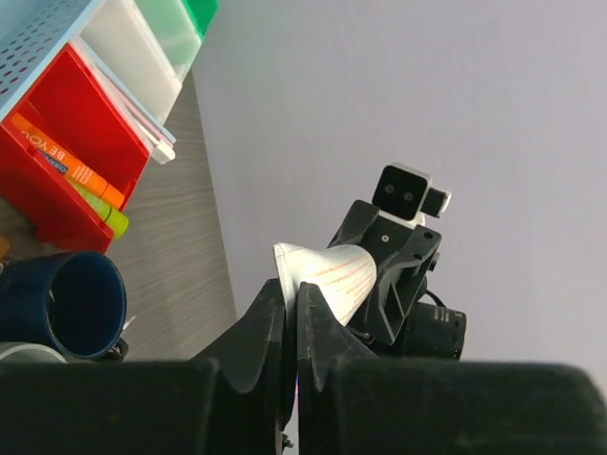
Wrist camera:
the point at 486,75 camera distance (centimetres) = 68.9
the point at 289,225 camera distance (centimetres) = 79.0
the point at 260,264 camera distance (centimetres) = 80.8
